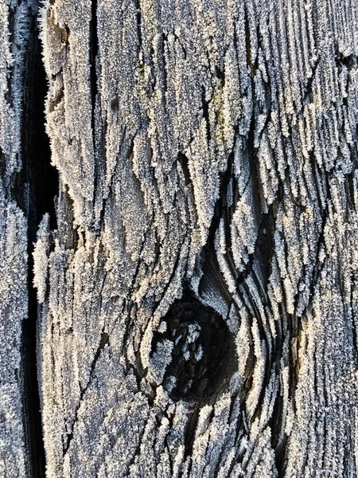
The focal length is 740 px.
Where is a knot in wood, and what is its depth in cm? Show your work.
Location: (196, 351)
Opposite edges: (192, 298), (201, 401)
Span in pixels = √((201 - 192)² + (401 - 298)²) = 103 px
Physical span ≈ 3.1 cm
Distance from the camera = focal length · physical span / span in pixels = 740 · 3.1 / 103 = 22.3 cm
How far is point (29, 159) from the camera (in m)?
0.225
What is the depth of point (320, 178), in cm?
22.4
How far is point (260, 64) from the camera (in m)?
0.222
